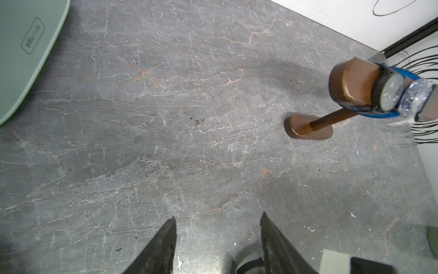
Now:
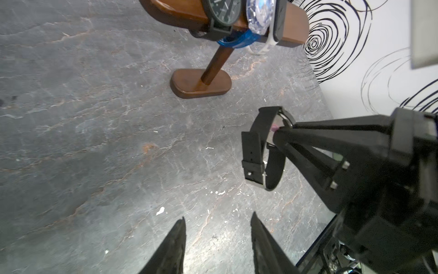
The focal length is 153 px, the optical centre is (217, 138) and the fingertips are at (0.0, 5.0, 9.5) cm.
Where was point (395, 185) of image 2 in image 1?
out of view
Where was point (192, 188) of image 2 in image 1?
[291, 217]
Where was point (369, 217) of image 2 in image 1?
out of view
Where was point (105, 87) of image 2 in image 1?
[246, 120]
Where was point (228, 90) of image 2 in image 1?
[328, 138]
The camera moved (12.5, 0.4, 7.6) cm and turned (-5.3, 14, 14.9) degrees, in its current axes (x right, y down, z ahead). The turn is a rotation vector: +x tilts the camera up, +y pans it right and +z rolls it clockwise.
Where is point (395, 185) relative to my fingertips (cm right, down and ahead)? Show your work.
In image 1: out of view, so can't triangulate
Depth by eye ~ 9.2 cm
Right of the camera ~ 10.7 cm
Down from the camera ~ 2.6 cm
Offset = (right, down, depth) - fingertips = (10.7, 2.6, 9.2) - (0.0, 5.0, 9.5) = (10.7, -2.4, -0.3) cm
Would the fingertips close on that exact spot? no
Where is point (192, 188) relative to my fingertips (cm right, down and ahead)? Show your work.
In image 1: (291, 217)
Lens distortion: small
Without the rotation = (291, 217) rotated by (5.3, -14, -14.9) degrees = (261, 180)
Disparity in x = 261 - 192 = 69 px
Pixels from centre = 261 - 217 = 44 px
Depth = (focal length * move right - pixels from centre * move ahead) / disparity = (153 * 12.5 - 44 * 7.6) / 69 = (1912.5 - 334.4) / 69 = 1578.1 / 69 = 22.9 cm
Right of the camera ~ -3.7 cm
Down from the camera ~ 7.0 cm
Offset = (right, down, depth) - fingertips = (-3.7, 7.0, 22.9) - (0.0, 5.0, 9.5) = (-3.7, 2.0, 13.4) cm
Would the fingertips close on that exact spot? no
